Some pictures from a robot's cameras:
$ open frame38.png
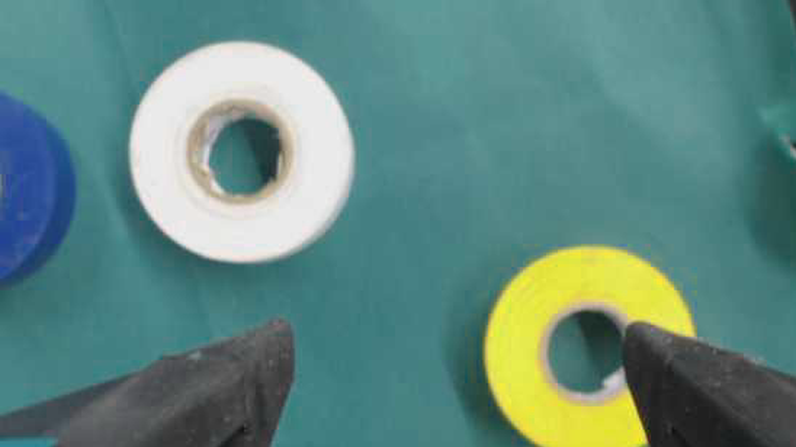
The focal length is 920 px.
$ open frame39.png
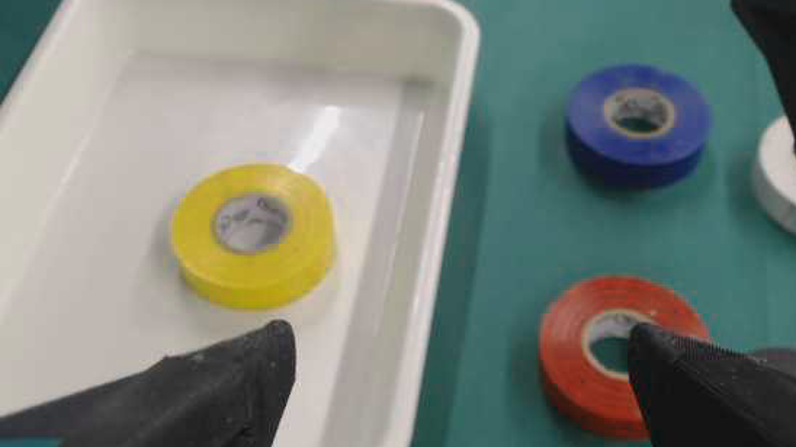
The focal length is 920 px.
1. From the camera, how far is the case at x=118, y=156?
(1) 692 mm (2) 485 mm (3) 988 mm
(2)
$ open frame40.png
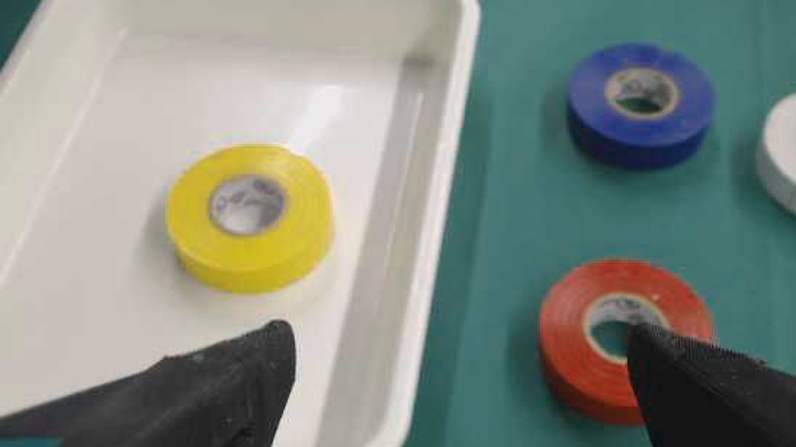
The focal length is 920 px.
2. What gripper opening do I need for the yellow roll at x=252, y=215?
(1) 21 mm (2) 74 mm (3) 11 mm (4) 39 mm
(2)
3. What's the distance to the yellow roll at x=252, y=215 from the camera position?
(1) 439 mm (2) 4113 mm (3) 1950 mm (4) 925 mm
(1)
